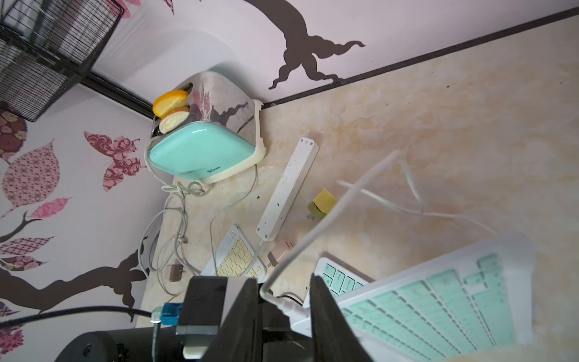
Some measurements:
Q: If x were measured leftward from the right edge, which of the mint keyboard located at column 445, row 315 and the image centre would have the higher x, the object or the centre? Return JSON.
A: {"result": "the centre"}
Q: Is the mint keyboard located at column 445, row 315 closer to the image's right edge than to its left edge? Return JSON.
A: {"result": "yes"}
